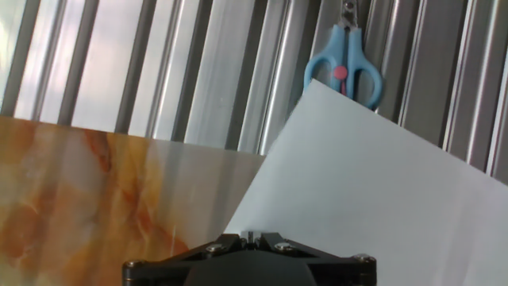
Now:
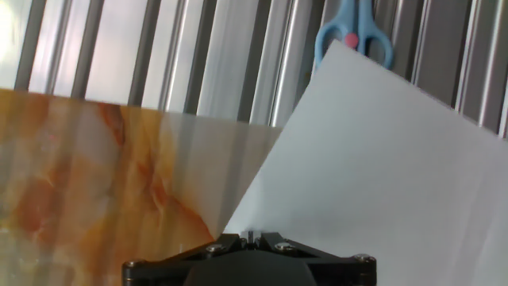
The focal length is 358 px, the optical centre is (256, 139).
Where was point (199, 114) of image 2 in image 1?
[187, 142]
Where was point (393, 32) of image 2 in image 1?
[383, 63]
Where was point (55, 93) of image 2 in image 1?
[42, 119]
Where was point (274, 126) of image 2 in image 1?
[262, 154]
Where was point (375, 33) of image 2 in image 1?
[365, 65]
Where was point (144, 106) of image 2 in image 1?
[130, 134]
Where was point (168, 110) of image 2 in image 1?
[155, 137]
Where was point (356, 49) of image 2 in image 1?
[345, 82]
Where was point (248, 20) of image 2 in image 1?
[237, 48]
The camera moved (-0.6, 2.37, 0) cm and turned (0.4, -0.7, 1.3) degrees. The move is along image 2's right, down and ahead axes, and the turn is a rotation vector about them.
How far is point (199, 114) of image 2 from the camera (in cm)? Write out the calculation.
In image 1: (187, 142)
Lens distortion: small
With the camera's turn undone = (187, 142) rotated by (-0.4, 0.7, -1.3) degrees = (192, 146)
Shift in y = 146 − 114 = 32 px
Pixels from centre = 146 − 139 = 7 px
Depth = (focal length × move down − pixels from centre × move ahead) ÷ shift = (358 × 2.37 − 7 × 0) ÷ 32 = (848.46 − 0) ÷ 32 = 848.46 ÷ 32 = 26.5 cm
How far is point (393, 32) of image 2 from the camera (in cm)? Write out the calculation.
In image 1: (383, 63)
Lens distortion: small
With the camera's turn undone = (383, 63) rotated by (-0.4, 0.7, -1.3) degrees = (386, 62)
Shift in y = 62 − 32 = 30 px
Pixels from centre = 62 − 139 = -77 px
Depth = (focal length × move down − pixels from centre × move ahead) ÷ shift = (358 × 2.37 − (-77) × 0) ÷ 30 = (848.46 − 0) ÷ 30 = 848.46 ÷ 30 = 28.3 cm
